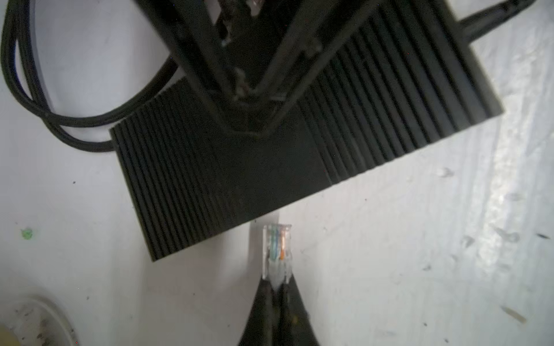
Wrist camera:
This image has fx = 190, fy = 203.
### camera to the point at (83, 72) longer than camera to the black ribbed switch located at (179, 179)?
yes

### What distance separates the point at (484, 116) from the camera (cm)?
~6.1 cm

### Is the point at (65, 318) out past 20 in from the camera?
no

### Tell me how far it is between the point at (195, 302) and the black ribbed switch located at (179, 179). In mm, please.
~78 mm

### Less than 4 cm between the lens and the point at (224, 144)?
no

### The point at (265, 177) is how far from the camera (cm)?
~7.7 cm

